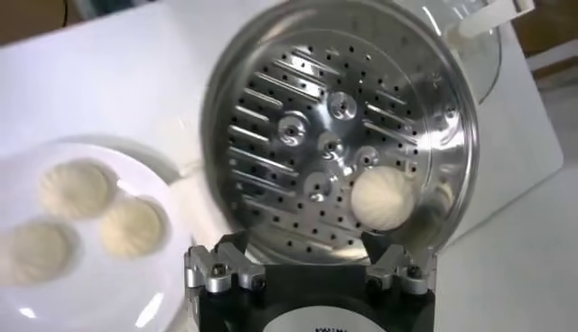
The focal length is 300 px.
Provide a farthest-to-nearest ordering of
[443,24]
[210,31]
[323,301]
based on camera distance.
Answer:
[443,24], [210,31], [323,301]

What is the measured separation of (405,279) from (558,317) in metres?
0.750

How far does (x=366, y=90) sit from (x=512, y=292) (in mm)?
552

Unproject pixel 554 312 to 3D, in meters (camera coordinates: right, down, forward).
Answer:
(0.552, 0.305, 0.618)

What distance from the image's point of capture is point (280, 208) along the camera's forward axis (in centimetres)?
34.7

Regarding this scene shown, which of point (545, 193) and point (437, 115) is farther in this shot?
point (545, 193)

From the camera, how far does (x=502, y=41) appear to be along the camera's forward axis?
637 mm

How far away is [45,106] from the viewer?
1.361 ft

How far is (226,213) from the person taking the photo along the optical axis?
0.263 metres

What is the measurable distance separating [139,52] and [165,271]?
333 mm

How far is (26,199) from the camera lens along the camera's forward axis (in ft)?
1.298

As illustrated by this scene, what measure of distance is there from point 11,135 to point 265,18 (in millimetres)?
394

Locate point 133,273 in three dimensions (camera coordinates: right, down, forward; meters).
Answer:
(-0.233, 0.155, 0.429)

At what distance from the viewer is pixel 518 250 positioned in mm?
614

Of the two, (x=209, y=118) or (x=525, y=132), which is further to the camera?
(x=525, y=132)

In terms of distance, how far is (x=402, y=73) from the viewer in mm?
386

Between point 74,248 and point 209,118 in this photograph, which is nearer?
point 209,118

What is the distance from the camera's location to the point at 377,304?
0.133 meters

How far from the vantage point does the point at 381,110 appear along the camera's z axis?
1.247 ft

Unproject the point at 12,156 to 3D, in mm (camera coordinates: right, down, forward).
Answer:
(-366, -14, 384)

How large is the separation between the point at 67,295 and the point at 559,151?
978 millimetres

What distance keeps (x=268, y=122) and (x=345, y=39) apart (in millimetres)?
144

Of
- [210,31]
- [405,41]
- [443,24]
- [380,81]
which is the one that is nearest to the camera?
[405,41]
